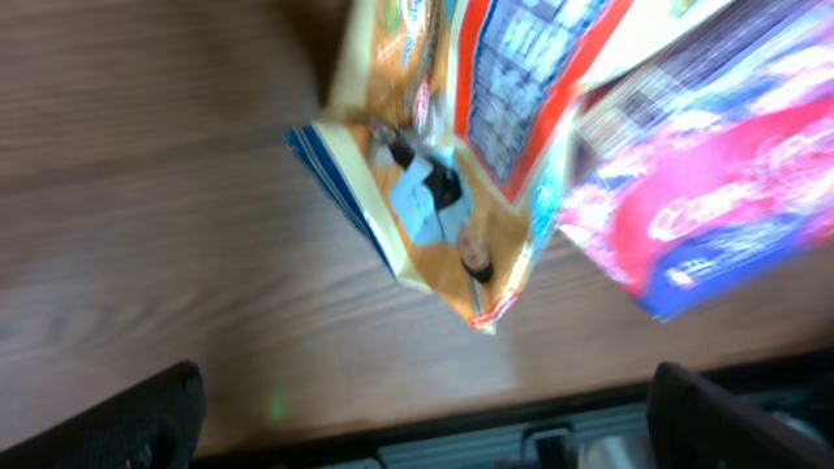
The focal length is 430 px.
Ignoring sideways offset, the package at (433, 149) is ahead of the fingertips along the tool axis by 106 mm.
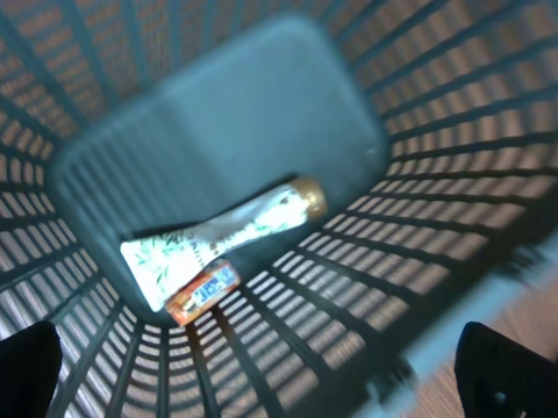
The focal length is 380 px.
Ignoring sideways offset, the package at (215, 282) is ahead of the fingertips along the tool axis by 231 mm.
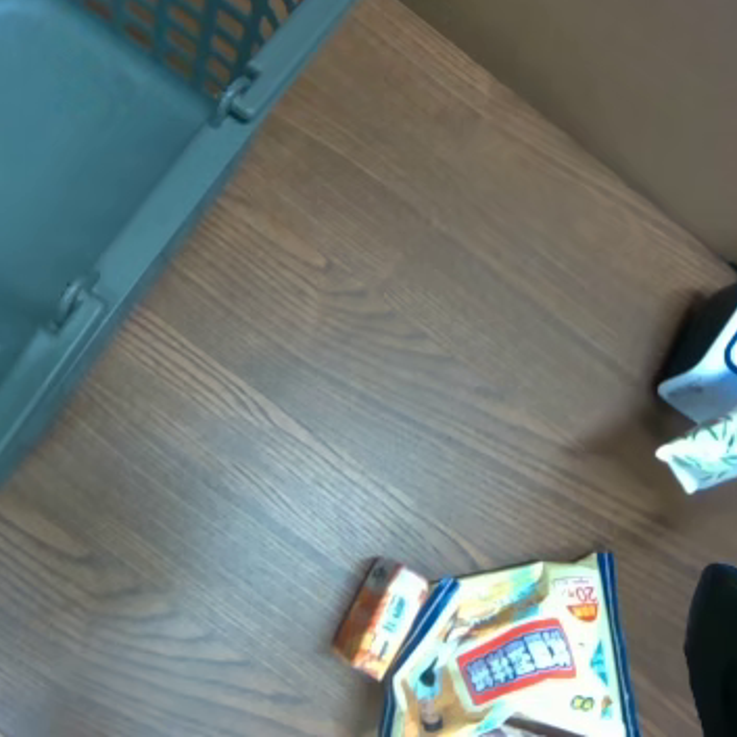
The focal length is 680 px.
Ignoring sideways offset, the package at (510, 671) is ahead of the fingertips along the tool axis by 264 mm.
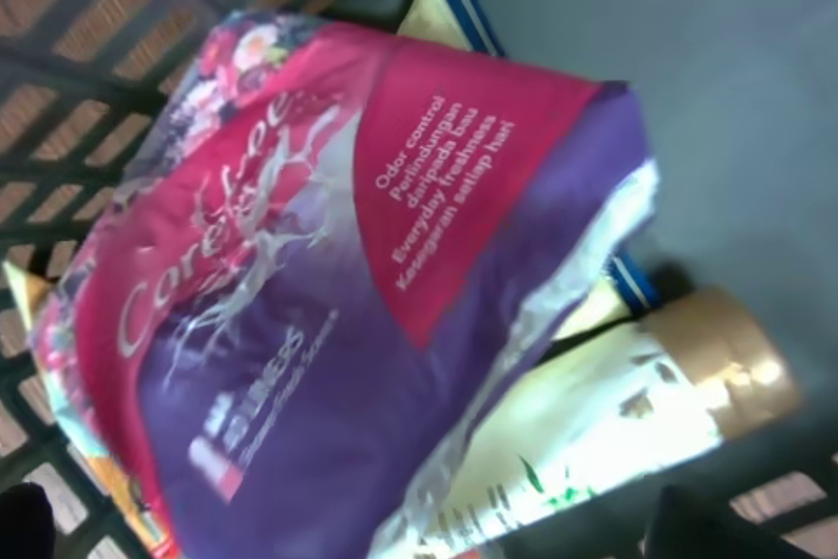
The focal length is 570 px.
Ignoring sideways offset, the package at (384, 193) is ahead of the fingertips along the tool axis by 51 mm.
